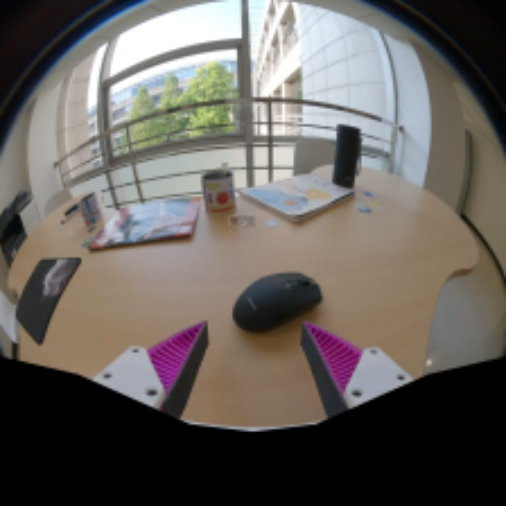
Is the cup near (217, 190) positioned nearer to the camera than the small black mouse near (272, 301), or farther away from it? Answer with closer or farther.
farther
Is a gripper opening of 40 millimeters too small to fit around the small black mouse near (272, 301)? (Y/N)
Y.
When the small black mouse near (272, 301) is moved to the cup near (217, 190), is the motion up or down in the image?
up
